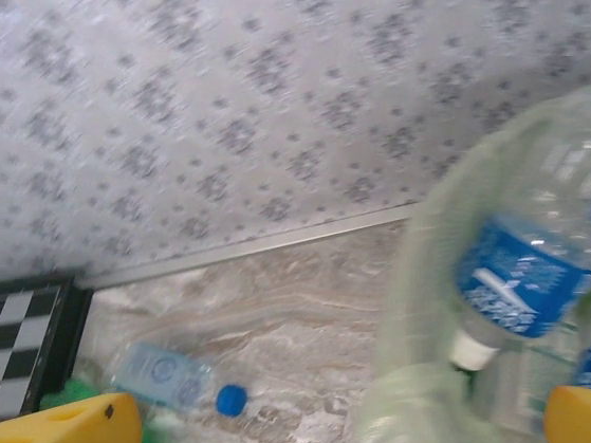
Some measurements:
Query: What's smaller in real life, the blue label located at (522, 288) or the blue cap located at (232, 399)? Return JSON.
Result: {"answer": "blue cap"}
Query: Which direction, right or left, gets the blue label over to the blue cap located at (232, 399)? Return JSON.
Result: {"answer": "left"}
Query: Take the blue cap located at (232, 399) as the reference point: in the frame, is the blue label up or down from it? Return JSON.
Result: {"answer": "up"}
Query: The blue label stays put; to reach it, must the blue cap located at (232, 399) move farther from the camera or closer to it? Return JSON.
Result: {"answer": "closer"}
